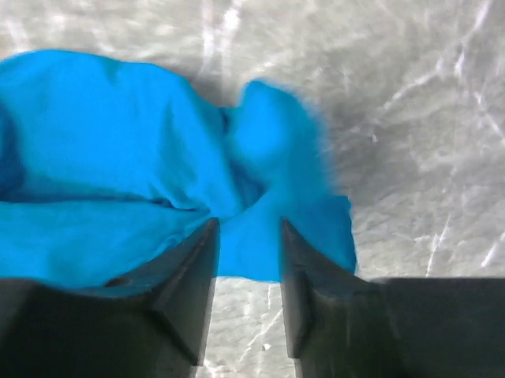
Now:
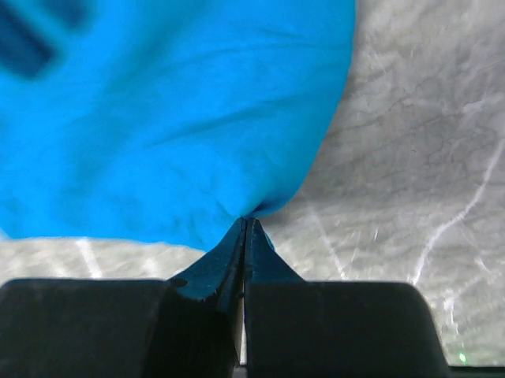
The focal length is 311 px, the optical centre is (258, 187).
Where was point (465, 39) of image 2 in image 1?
[413, 214]
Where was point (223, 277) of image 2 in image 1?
on the gripper
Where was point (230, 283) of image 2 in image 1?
on the gripper
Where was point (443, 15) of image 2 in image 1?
[405, 205]
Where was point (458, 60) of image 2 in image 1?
[411, 221]
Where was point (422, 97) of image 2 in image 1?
[399, 232]
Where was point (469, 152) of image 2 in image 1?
[420, 257]
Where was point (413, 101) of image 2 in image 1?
[396, 234]
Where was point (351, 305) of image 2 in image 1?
on the gripper
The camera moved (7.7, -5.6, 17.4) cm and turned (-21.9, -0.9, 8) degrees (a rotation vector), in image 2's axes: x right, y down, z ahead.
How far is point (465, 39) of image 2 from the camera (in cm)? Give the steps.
In image 1: (413, 214)
Lens distortion: small
With the camera's turn undone = (413, 214) rotated by (21.9, 0.9, -8) degrees = (422, 68)
Disparity in x = 422 - 465 = -43 px
Pixels from centre = 422 - 258 = 164 px
Depth = (focal length × move right - pixels from centre × move ahead) / disparity = (311 × 7.7 - 164 × 17.4) / (-43) = (2394.7 - 2853.6) / (-43) = -458.9 / (-43) = 10.7 cm
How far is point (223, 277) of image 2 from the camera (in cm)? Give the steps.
In image 1: it moves with the camera, so can't triangulate
Depth ≈ 8.0 cm
